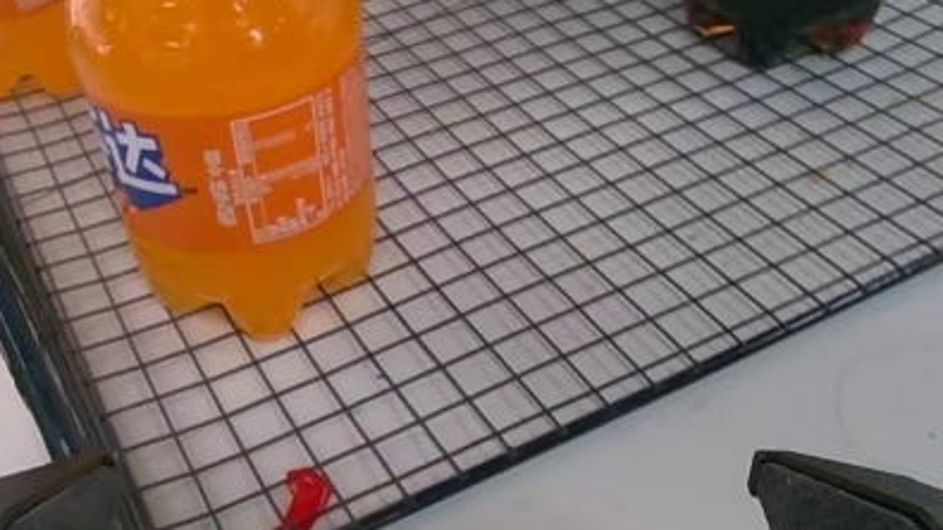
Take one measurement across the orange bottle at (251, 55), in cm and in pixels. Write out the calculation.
Physical size ≈ 6.1 cm
Edges: (84, 90), (362, 32)
Apparent size = √((362 - 84)² + (90 - 32)²) = 284 px
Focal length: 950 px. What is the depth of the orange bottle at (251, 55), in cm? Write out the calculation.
Depth = focal length · physical size / apparent size = 950 · 6.1 / 284 = 20.4 cm
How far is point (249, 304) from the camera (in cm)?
23.4
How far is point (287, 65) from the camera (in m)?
0.19
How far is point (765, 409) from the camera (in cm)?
20.8
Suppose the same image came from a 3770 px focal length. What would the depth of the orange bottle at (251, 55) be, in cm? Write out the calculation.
Depth = focal length · physical size / apparent size = 3770 · 6.1 / 284 = 81.0 cm
